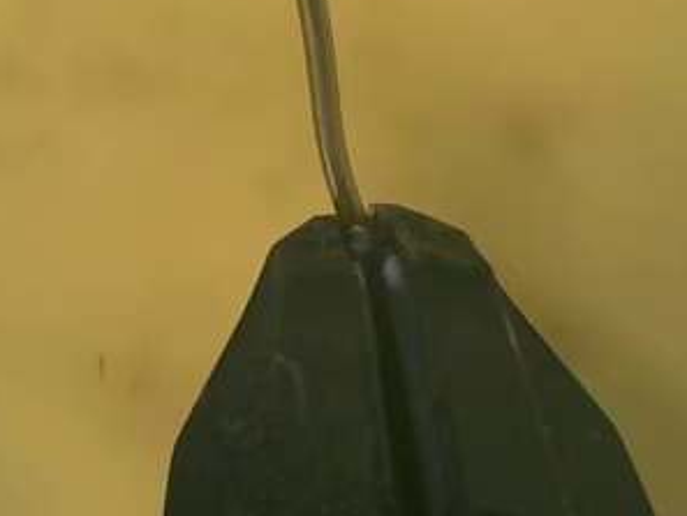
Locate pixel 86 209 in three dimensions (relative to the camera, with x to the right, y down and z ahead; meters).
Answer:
(-0.038, -0.007, 0.131)

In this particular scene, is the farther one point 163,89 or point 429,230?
point 163,89

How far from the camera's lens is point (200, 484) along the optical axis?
65 mm

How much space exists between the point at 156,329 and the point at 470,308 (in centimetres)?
6.6

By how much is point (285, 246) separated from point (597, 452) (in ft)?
0.110

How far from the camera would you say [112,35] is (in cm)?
12.9

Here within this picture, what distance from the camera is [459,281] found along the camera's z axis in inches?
3.17

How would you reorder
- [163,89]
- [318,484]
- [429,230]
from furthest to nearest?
[163,89] > [429,230] > [318,484]

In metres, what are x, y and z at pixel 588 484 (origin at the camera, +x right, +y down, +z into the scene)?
(0.017, 0.016, 0.066)

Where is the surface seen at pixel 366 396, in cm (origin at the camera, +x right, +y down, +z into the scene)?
(0.2, 1.0, 6.9)

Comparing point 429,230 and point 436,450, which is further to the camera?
point 429,230

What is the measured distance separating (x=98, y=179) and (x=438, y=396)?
7.8 centimetres

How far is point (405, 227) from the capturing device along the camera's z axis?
0.089m

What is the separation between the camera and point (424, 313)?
76mm

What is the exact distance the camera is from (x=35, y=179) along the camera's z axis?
13.2 centimetres

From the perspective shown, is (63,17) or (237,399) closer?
(237,399)

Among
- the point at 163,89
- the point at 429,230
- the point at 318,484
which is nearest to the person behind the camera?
the point at 318,484

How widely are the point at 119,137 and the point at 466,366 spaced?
0.251ft

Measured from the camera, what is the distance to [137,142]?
0.130 meters

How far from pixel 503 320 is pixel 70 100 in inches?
3.17

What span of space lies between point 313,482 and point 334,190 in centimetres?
5.8

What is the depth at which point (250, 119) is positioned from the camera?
12.6 centimetres

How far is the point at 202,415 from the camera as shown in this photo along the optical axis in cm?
6.9
